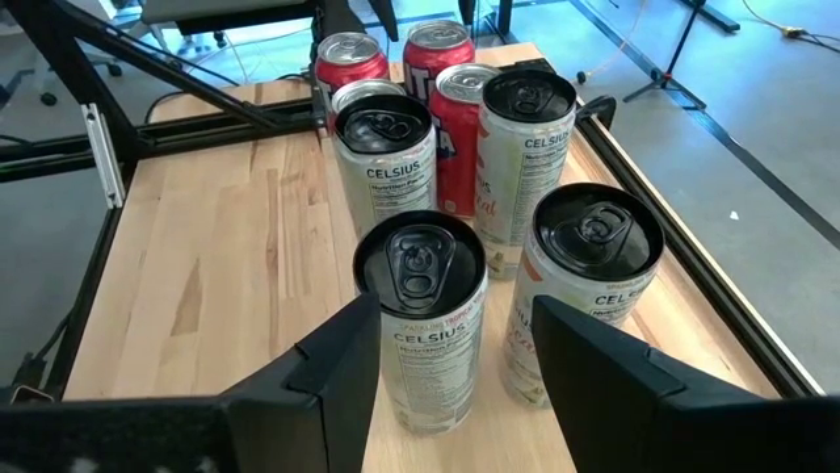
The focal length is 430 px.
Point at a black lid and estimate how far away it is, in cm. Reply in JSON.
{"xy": [383, 124], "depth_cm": 23.7}
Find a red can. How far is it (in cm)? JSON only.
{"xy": [462, 79], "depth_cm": 32.3}
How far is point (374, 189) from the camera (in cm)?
23.5
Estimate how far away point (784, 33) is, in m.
2.62
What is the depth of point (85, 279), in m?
0.55
